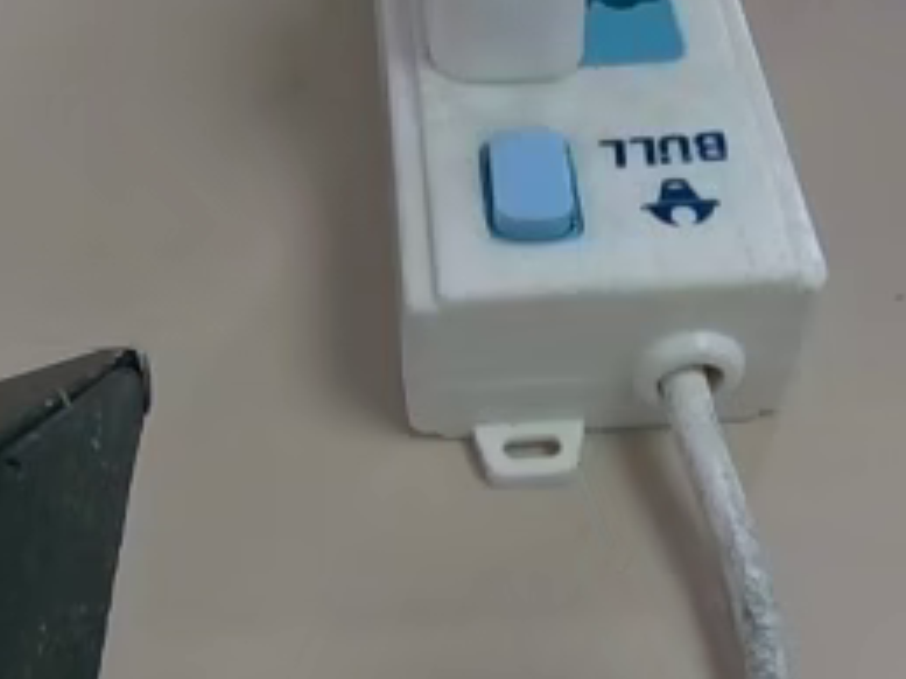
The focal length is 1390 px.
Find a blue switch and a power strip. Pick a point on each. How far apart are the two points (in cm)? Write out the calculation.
Blue switch: at (529, 197), depth ≈ 18.4 cm
Power strip: at (599, 222), depth ≈ 18.6 cm
Offset in the image plane ≈ 1.0 cm
Depth offset = 18.6 - 18.4 = 0.2 cm
Distance = sqrt(offset in the image plane^2 + depth offset^2) = sqrt(1.0^2 + 0.2^2) = 1.0 cm
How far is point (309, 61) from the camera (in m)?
0.251
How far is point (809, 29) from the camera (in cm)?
26.1
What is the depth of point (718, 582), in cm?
19.2
